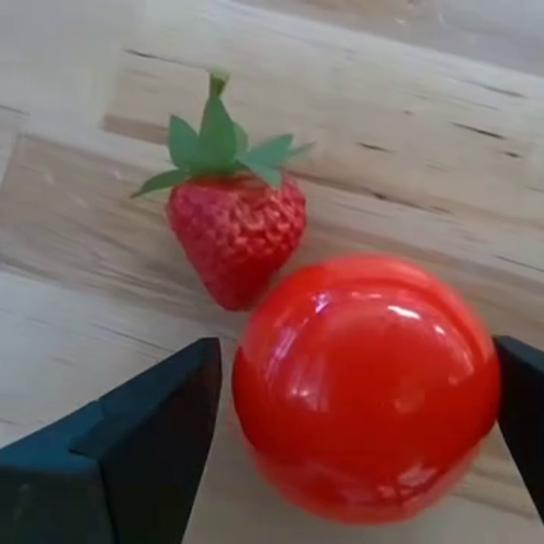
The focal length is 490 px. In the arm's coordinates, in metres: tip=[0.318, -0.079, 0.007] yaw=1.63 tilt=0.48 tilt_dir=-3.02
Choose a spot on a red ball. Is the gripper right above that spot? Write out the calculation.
Red ball: pixel (363, 384)
Spot straight below the gripper: (360, 356)
Error right in the image ≈ -0.001 m
Error up in the image ≈ -0.004 m
Image right, in the arm's axes = (cos(yaw), sin(yaw)) = (cos(1.63), sin(1.63)) = (-0.059, 0.998)
Image up, in the arm's axes = (-sin(yaw), cos(yaw)) = (-0.998, -0.059)
Move = error right · image right + error up · image up = -0.001 · (-0.059, 0.998) + (-0.004) · (-0.998, -0.059) = (0.004, -0.001) m
Target = tip + move = (0.318, -0.079) + (0.004, -0.001) = (0.322, -0.080) m
Length of the move = √(0.004² + (-0.001)²) = 0.004 m
Lined up (within 0.02 m)? 0.004 < 0.02, so yes
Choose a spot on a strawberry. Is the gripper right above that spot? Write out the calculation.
Strawberry: pixel (233, 219)
Spot straight below the gripper: (360, 356)
Error right in the image ≈ -0.027 m
Error up in the image ≈ 0.028 m
Image right, in the arm's axes = (cos(yaw), sin(yaw)) = (cos(1.63), sin(1.63)) = (-0.059, 0.998)
Image up, in the arm's axes = (-sin(yaw), cos(yaw)) = (-0.998, -0.059)
Move = error right · image right + error up · image up = -0.027 · (-0.059, 0.998) + 0.028 · (-0.998, -0.059) = (-0.026, -0.029) m
Target = tip + move = (0.318, -0.079) + (-0.026, -0.029) = (0.292, -0.108) m
Length of the move = √((-0.026)² + (-0.029)²) = 0.039 m
Lined up (within 0.02 m)? 0.039 ≥ 0.02, so no
